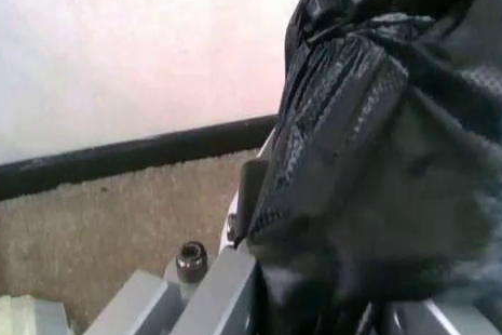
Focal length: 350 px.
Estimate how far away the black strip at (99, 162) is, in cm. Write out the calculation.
Real span ≈ 4.2 cm
Edge pixels: (96, 147), (102, 176)
Apparent span = √((102 − 96)² + (176 − 147)²) = 30 px
Distance from the camera = focal length × real span / apparent span = 350 × 4.2 / 30 = 49.0 cm
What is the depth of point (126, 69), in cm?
42.4
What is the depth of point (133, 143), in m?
0.506
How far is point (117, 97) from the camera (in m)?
0.447
